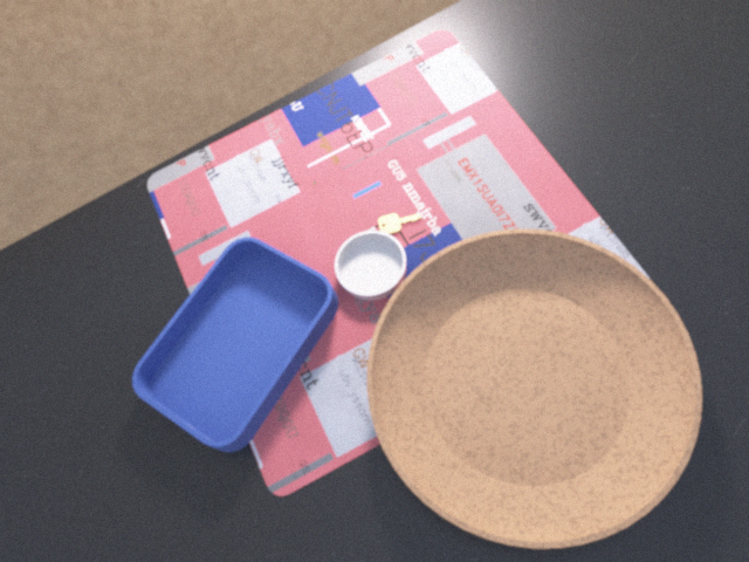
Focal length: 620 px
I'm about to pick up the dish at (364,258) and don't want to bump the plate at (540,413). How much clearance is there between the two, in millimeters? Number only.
18
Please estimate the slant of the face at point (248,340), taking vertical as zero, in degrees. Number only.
90
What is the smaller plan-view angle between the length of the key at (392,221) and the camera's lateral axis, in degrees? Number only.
11
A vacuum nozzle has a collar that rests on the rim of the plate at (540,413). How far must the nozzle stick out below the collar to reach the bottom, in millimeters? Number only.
31
